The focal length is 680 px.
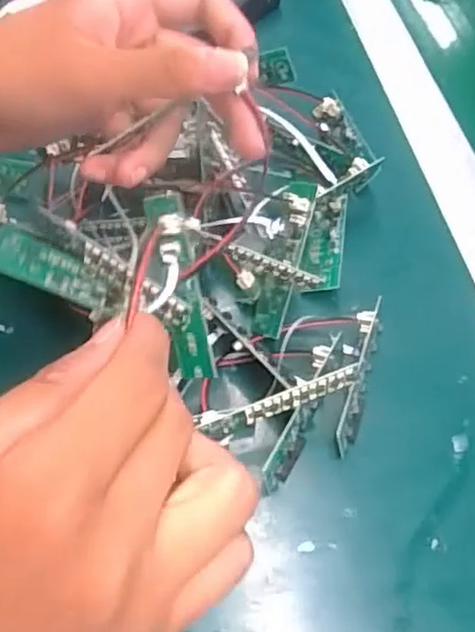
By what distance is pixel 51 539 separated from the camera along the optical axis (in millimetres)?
160

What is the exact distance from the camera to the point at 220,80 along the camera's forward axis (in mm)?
253

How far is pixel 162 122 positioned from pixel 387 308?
0.173 m

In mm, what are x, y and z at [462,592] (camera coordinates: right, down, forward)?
(93, 114, 305)

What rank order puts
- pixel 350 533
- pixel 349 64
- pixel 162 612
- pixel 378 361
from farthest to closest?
pixel 349 64
pixel 378 361
pixel 350 533
pixel 162 612

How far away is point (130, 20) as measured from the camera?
0.261 m

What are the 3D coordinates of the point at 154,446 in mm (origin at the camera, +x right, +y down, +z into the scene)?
(-23, 35, 192)

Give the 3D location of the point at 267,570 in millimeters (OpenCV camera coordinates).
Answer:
(12, 106, 304)

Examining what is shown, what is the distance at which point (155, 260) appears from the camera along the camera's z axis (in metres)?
0.292

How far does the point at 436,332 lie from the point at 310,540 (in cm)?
13.4

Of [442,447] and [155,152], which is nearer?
[155,152]

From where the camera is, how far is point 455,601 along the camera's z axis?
0.303 m

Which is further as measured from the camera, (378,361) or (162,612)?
(378,361)

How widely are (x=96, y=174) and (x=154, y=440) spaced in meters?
0.132

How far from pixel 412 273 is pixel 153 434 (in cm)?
25.0

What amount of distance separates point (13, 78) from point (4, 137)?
0.103 feet

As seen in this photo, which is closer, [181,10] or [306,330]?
[181,10]

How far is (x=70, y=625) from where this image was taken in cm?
16.8

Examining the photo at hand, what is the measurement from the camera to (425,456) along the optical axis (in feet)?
1.103

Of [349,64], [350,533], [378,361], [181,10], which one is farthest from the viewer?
[349,64]

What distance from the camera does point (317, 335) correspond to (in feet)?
1.196

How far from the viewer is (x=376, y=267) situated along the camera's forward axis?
0.398 metres

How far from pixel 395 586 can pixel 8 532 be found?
198 millimetres
